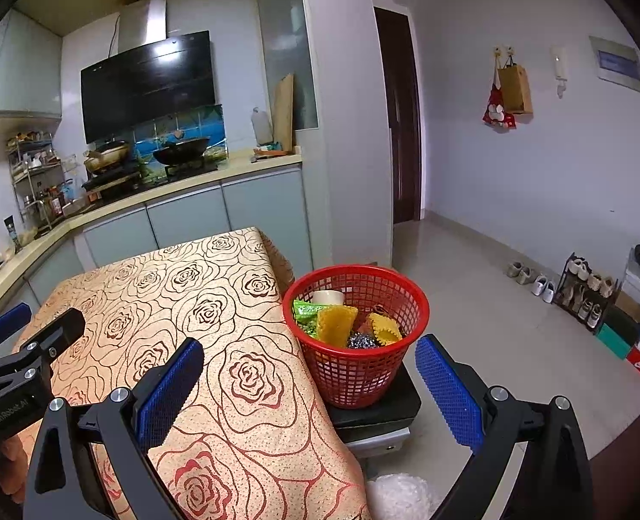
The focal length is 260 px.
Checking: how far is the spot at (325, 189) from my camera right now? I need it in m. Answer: I'd say 1.041 metres.
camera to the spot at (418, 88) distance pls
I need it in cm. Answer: I'd say 185.4 centimetres.
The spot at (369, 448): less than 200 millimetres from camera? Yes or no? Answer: No.
